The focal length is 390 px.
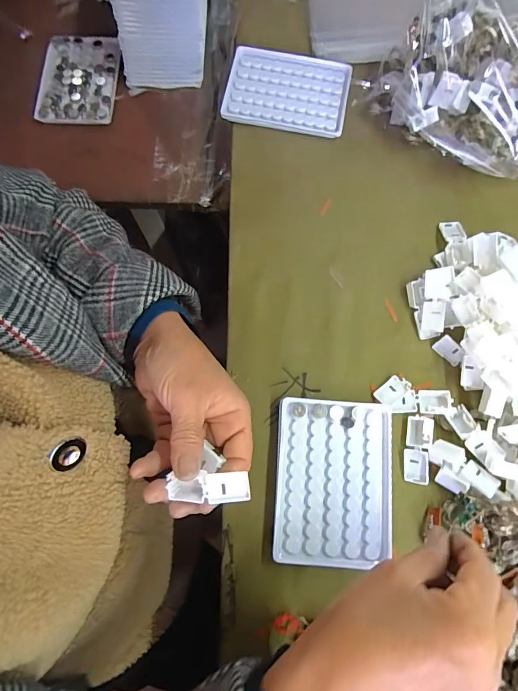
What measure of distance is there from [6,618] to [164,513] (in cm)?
20.4

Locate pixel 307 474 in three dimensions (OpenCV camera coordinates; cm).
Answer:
(4.1, 10.8, 32.9)

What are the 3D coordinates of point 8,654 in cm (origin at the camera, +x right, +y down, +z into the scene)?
(-13.3, 16.4, 20.8)

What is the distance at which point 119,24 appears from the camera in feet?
1.379

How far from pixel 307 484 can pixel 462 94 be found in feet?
1.256

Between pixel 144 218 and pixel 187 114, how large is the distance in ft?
0.602

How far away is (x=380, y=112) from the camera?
1.382ft

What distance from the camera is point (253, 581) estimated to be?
322mm

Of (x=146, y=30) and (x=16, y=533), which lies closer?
(x=16, y=533)

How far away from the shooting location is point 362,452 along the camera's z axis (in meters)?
0.333

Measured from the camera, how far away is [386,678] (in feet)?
0.643

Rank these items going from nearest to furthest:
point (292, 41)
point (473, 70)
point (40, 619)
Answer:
point (40, 619) → point (473, 70) → point (292, 41)

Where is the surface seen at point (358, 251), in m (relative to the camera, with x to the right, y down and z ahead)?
(0.098, -0.093, 0.389)

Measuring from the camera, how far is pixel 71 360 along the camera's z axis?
0.879ft

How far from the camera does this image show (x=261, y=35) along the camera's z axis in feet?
1.545

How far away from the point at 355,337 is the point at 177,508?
8.55 inches

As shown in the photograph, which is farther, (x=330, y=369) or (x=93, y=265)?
(x=330, y=369)

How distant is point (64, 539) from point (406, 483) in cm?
26.6

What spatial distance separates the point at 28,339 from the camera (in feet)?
0.771

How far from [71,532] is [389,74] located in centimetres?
51.3

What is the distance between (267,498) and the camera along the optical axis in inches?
13.29

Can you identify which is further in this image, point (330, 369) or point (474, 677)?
point (330, 369)

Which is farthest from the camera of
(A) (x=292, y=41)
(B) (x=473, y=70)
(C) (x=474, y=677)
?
(A) (x=292, y=41)
